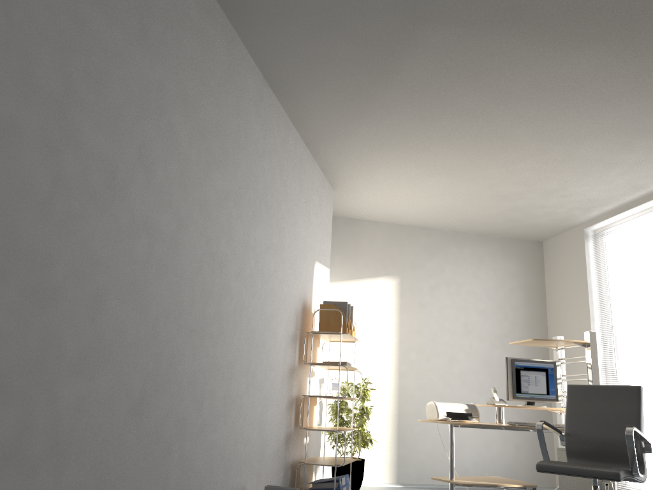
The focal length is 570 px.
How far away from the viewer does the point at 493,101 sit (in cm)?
410

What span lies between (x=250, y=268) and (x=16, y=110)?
6.63ft

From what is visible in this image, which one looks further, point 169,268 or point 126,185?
point 169,268

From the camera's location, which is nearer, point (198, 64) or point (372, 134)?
point (198, 64)

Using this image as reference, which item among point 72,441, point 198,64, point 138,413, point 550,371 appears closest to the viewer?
point 72,441

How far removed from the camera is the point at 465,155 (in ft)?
16.4

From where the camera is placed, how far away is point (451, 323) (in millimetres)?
6765

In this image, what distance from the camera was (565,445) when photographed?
389cm

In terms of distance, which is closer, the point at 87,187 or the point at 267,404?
the point at 87,187

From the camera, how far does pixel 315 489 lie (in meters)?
4.38

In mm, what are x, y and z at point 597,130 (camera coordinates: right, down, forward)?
(2122, -897, 4433)

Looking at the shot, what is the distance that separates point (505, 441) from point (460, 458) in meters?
0.59

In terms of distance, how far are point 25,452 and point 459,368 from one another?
18.2ft

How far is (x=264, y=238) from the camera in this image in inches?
154

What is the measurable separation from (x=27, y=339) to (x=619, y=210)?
5.92 m

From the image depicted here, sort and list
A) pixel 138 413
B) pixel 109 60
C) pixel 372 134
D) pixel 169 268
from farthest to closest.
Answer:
pixel 372 134 → pixel 169 268 → pixel 138 413 → pixel 109 60

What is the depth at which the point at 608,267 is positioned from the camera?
20.4 ft

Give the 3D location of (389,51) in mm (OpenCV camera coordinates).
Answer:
(398, -1227, 3586)

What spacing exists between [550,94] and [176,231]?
110 inches

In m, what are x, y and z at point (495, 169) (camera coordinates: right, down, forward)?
(1.56, -0.70, 5.24)

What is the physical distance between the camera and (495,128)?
449 centimetres

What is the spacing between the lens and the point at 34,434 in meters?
1.82

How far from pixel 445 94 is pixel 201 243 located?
213 centimetres
